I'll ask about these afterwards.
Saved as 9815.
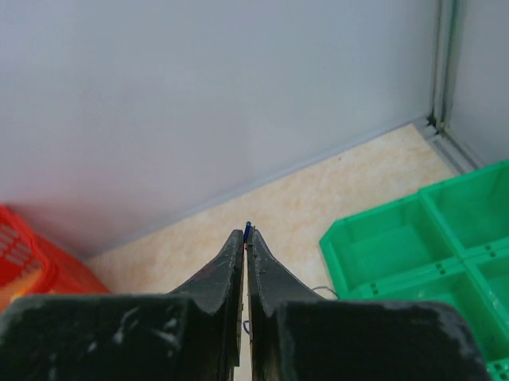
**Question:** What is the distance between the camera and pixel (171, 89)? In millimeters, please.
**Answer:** 518

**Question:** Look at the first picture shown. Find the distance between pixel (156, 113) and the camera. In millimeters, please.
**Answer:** 546

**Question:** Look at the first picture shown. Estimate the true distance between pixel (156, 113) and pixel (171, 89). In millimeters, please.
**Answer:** 55

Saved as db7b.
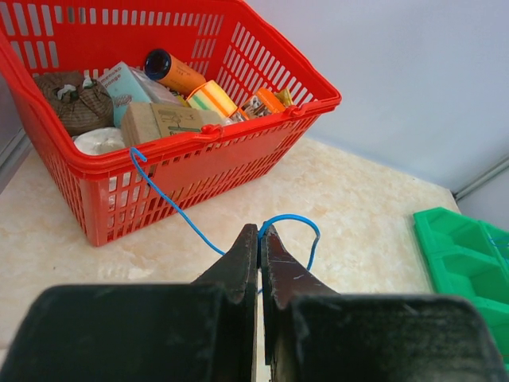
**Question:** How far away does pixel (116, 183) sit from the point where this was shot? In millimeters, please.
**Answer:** 331

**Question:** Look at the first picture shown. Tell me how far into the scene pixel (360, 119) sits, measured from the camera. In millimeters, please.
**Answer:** 640

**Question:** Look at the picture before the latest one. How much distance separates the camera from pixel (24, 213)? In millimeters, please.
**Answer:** 671

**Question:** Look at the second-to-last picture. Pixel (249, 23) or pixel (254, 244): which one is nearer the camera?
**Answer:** pixel (254, 244)

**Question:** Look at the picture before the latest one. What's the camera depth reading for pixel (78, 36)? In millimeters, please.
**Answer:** 431

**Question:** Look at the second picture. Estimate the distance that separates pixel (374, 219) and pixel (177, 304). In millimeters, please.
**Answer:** 793

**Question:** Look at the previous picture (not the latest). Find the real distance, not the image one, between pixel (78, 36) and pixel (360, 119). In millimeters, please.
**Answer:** 515

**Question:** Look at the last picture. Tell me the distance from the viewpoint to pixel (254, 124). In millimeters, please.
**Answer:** 400

